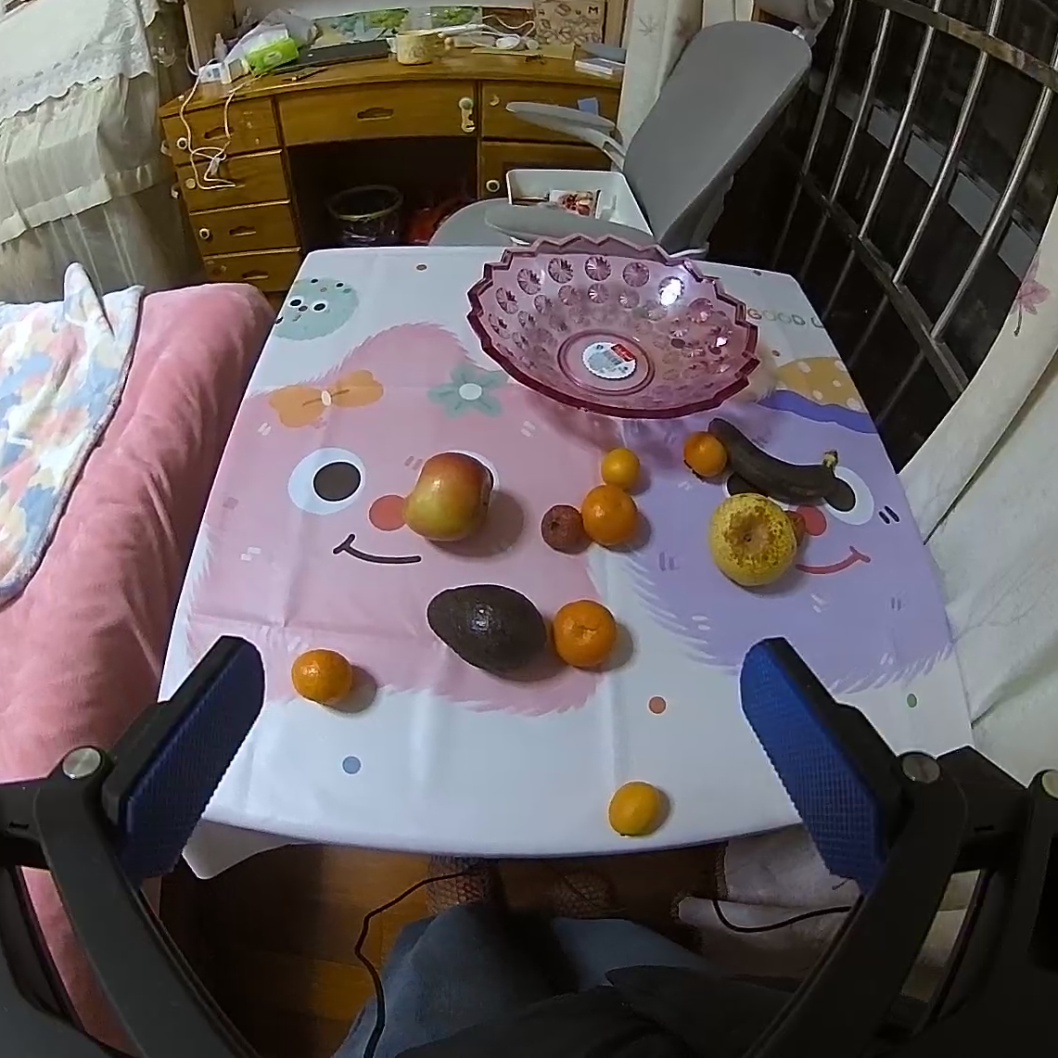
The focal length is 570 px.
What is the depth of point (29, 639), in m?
0.489
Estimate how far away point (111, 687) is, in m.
0.520
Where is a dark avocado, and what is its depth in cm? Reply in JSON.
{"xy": [490, 624], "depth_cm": 35.6}
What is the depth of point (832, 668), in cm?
37.9
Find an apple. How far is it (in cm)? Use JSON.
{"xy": [444, 507], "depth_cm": 39.9}
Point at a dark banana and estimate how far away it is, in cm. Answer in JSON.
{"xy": [754, 469], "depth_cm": 46.2}
